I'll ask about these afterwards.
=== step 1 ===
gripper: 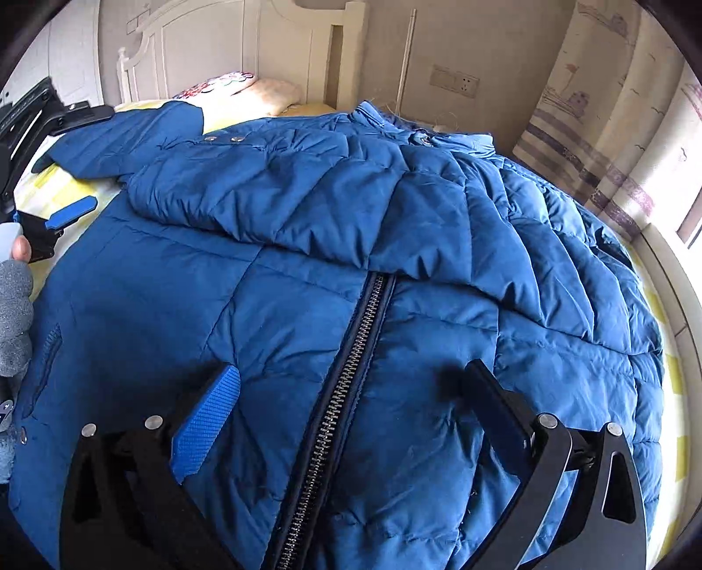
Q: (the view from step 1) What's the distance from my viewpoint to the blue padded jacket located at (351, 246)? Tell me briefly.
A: 139 millimetres.
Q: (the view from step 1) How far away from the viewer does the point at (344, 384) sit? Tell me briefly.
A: Around 106 millimetres.
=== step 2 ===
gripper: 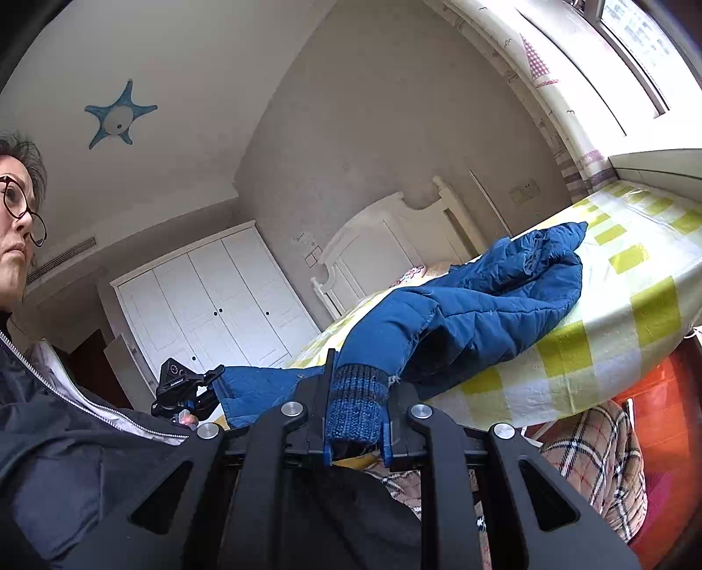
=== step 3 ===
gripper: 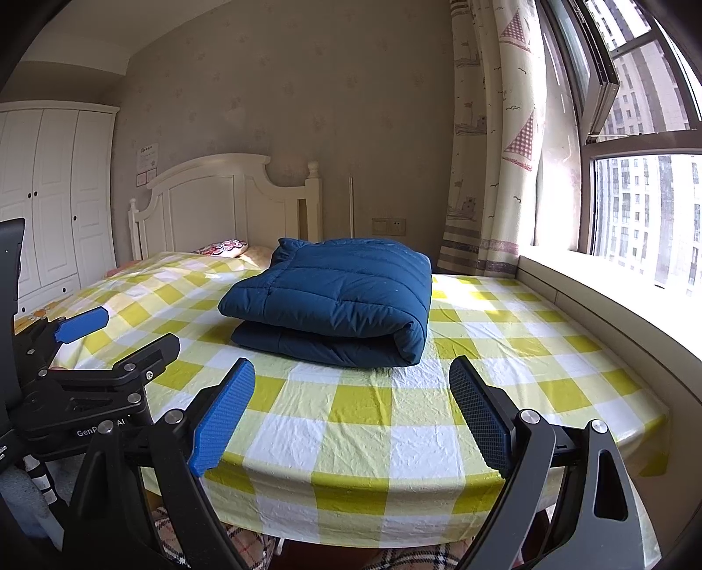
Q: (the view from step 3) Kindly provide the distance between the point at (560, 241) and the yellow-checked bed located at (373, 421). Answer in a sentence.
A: The distance is about 1016 millimetres.
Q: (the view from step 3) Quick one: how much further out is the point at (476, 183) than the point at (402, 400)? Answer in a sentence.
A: The point at (476, 183) is farther by 695 millimetres.
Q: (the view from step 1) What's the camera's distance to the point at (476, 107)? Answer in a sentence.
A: The camera is 767 millimetres from the point at (476, 107).
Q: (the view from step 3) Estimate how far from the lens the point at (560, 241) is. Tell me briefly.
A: Roughly 804 millimetres.
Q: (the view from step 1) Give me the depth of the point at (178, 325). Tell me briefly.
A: 113 millimetres from the camera.
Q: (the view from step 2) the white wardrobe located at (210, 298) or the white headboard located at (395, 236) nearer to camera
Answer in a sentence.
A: It looks like the white headboard is nearer.
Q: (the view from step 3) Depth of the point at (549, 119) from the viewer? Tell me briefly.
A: About 660 millimetres from the camera.
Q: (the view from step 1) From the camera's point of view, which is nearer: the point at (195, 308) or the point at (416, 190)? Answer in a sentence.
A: It's the point at (195, 308).
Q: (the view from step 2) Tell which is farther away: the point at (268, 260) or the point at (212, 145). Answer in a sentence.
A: The point at (268, 260) is more distant.
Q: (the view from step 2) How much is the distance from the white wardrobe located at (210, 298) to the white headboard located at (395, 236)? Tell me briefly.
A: Around 1778 millimetres.
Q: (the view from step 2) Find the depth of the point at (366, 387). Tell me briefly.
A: 89 millimetres, roughly.
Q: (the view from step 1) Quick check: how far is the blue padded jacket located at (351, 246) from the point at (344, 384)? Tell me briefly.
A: Estimated: 70 millimetres.
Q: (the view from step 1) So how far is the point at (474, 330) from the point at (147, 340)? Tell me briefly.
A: Approximately 163 millimetres.
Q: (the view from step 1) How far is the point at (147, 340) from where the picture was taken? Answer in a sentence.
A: I'd say 105 millimetres.
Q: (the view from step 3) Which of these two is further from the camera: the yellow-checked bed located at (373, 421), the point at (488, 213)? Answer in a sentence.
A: The more distant is the point at (488, 213).
